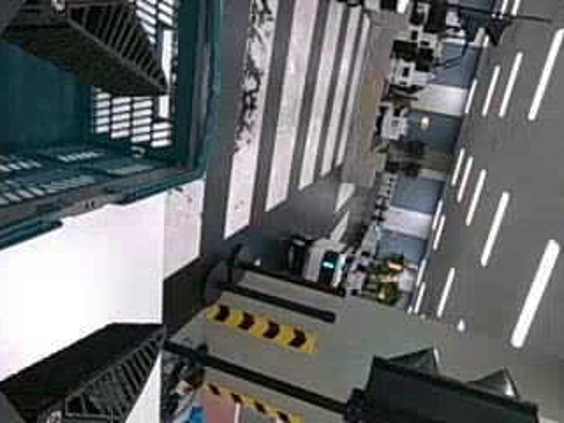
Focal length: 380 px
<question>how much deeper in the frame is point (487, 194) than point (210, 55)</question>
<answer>Around 6.72m</answer>
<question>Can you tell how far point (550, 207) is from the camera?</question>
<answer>Around 3.91m</answer>
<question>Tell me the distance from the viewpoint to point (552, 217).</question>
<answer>Around 3.82m</answer>
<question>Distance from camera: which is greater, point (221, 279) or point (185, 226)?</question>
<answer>Point (221, 279)</answer>
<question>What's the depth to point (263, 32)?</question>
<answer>Around 2.49m</answer>
